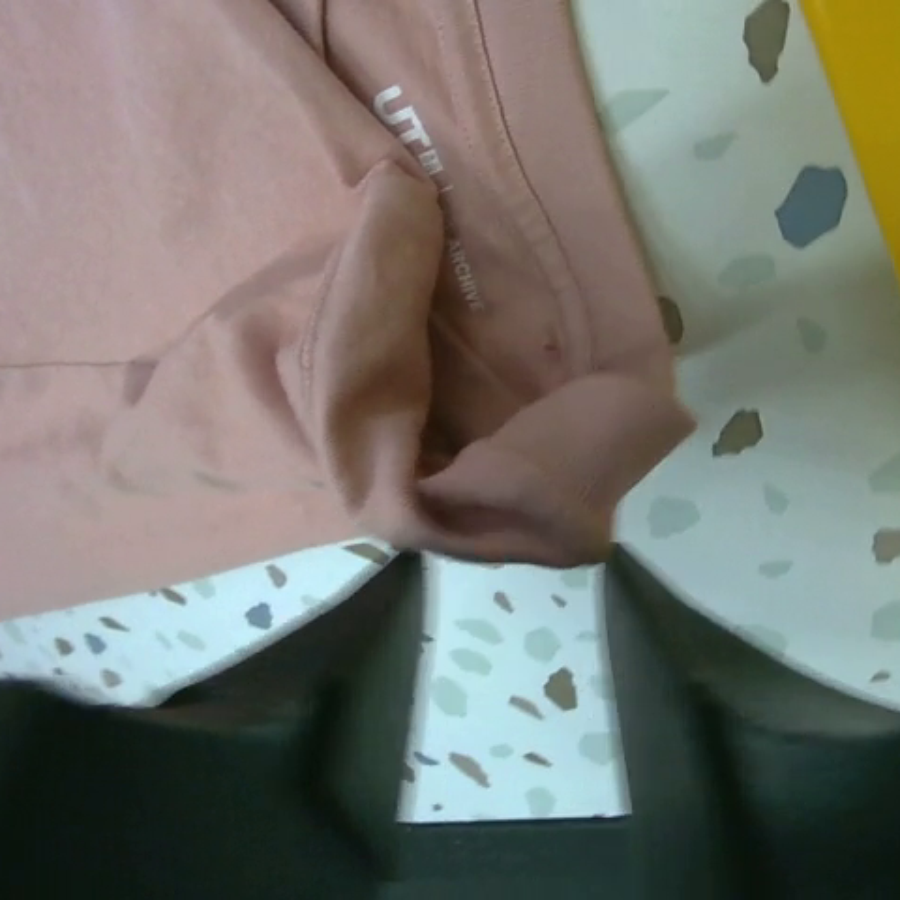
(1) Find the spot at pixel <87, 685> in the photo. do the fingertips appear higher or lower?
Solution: Higher.
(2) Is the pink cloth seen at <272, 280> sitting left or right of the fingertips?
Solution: left
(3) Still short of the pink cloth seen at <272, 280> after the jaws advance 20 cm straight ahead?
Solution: No.
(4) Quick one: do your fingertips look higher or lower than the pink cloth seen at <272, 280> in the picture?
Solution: Lower.
